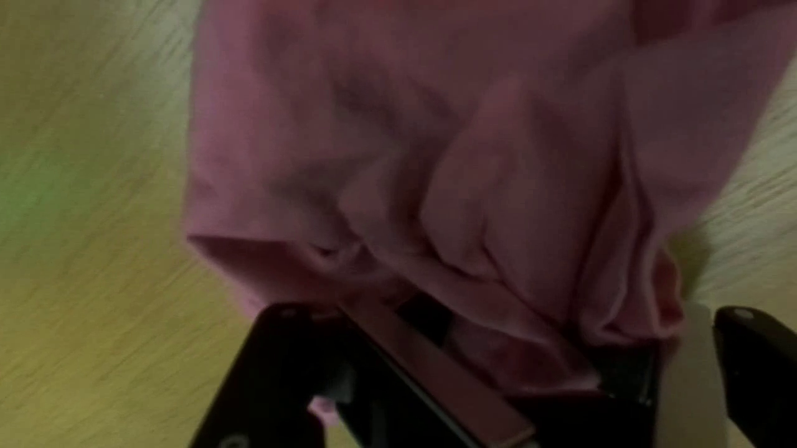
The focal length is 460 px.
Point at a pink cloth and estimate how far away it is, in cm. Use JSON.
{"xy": [466, 150], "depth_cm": 12.7}
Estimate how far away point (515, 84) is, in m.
0.12
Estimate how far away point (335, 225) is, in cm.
14.3
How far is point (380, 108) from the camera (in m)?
0.13
